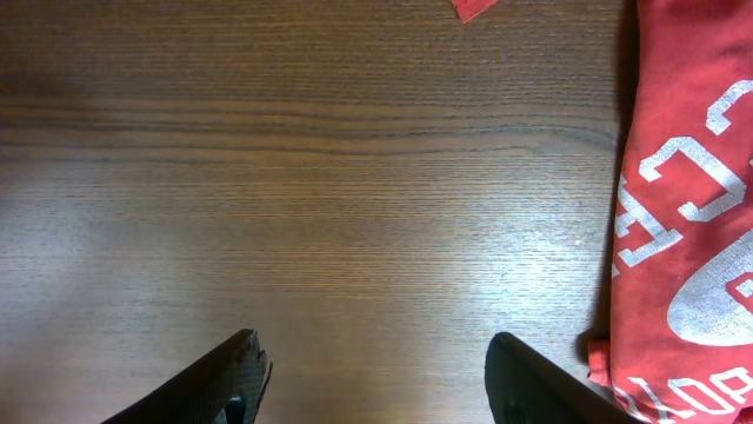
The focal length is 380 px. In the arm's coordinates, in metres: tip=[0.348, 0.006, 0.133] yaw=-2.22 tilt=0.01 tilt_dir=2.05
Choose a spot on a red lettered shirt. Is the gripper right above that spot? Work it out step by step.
Red lettered shirt: at (678, 377)
Spot straight below the gripper: (376, 167)
Offset right in the image ≈ 0.188 m
Offset up in the image ≈ -0.119 m
Image right, in the arm's axes = (cos(yaw), sin(yaw)) = (cos(-2.22), sin(-2.22)) = (-0.605, -0.797)
Image up, in the arm's axes = (-sin(yaw), cos(yaw)) = (0.797, -0.605)
Move = offset right × image right + offset up × image up = 0.188 × (-0.605, -0.797) + (-0.119) × (0.797, -0.605) = (-0.209, -0.078) m
New position = tip + move = (0.348, 0.006) + (-0.209, -0.078) = (0.139, -0.072) m
Length of the move = √((-0.209)² + (-0.078)²) = 0.223 m
Lined up (within 0.02 m)? 0.223 ≥ 0.02, so no
